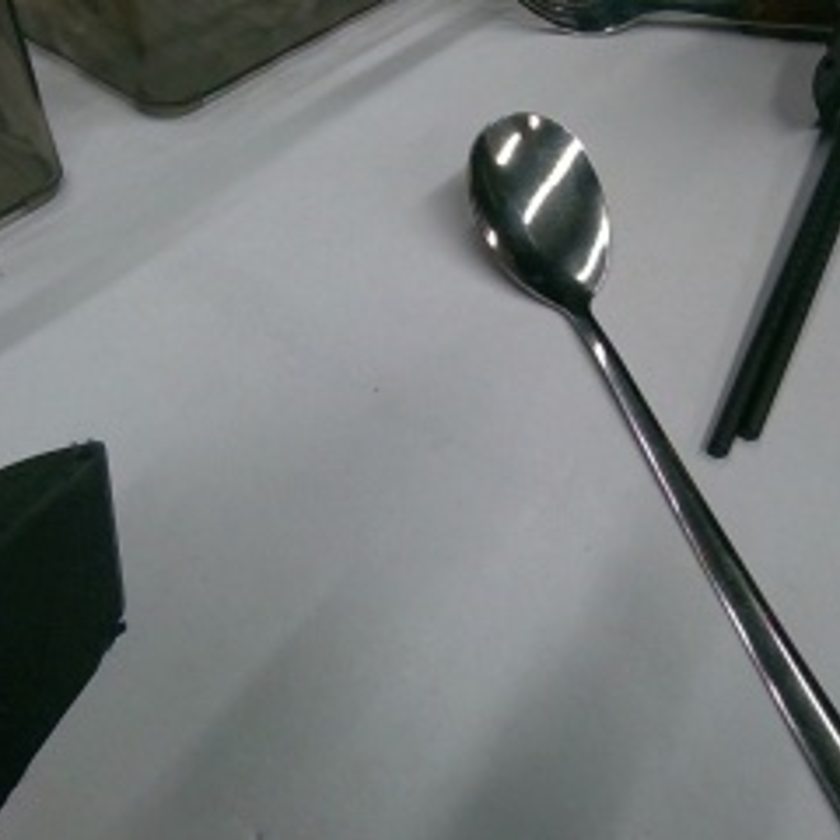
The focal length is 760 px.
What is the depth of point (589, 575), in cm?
14.2
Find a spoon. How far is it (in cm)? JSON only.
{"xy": [537, 183], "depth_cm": 18.3}
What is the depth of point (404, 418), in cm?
15.8
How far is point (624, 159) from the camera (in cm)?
22.0
